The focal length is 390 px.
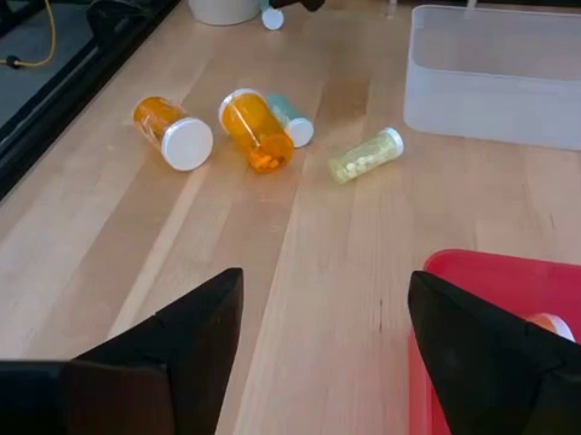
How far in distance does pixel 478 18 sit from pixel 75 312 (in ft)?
1.482

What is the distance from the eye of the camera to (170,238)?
296mm

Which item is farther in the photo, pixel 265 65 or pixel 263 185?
pixel 265 65

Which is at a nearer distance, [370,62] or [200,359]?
[200,359]

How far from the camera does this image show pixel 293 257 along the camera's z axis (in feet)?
0.930

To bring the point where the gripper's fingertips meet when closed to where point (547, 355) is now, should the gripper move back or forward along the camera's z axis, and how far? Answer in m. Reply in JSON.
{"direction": "back", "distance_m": 0.049}

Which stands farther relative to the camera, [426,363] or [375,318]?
[375,318]

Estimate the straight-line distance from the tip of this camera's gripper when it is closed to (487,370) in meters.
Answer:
0.048

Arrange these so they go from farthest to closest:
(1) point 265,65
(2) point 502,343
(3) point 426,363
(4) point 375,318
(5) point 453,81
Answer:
1. (1) point 265,65
2. (5) point 453,81
3. (4) point 375,318
4. (3) point 426,363
5. (2) point 502,343

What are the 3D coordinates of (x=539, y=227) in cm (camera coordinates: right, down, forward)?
(19.1, 0.8, 29.7)

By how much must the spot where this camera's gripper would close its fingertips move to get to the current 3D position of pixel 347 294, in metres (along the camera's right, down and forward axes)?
(0.028, 0.032, 0.155)

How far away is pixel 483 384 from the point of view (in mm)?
70

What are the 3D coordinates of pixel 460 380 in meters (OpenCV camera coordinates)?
(0.034, 0.033, 0.078)

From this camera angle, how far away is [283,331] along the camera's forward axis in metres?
0.247

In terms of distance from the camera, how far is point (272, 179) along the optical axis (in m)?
0.334

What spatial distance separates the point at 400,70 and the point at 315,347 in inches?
13.29

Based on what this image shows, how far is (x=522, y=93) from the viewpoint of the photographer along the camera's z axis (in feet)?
1.038

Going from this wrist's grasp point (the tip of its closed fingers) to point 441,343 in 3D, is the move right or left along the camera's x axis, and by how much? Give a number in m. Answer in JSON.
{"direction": "right", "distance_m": 0.023}

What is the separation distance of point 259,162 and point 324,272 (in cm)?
11.1

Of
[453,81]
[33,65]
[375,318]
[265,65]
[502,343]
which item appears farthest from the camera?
[33,65]

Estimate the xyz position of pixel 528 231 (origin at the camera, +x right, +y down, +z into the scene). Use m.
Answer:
(0.182, 0.011, 0.296)

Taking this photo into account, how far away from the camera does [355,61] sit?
45.9 centimetres

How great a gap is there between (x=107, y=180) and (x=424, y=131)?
29.1 centimetres

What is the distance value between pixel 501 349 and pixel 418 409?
0.531 ft

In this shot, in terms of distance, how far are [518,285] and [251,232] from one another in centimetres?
17.9

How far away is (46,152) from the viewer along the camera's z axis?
0.361 m

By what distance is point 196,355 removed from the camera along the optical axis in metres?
0.070
